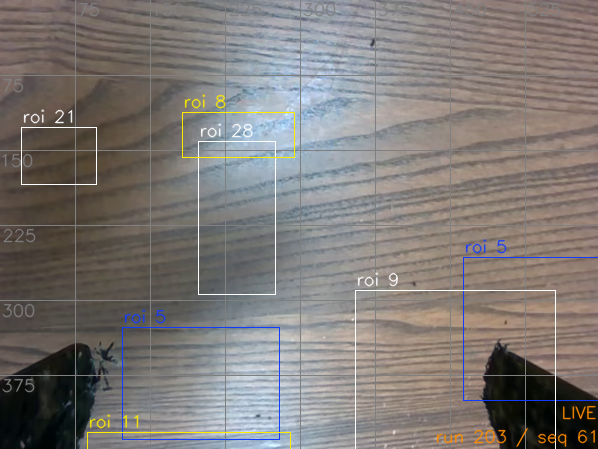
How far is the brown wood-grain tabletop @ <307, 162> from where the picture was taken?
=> 21.2 cm
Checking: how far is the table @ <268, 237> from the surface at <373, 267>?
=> 6.4 cm
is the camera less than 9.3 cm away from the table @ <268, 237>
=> no
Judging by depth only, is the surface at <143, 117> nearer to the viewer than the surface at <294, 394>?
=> yes
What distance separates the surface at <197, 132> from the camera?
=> 19.6 cm
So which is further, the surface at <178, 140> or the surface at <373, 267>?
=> the surface at <373, 267>
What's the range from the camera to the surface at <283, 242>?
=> 21.7 cm
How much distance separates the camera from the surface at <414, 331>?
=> 24.8 cm
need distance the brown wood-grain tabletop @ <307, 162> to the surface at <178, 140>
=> 6.5 cm
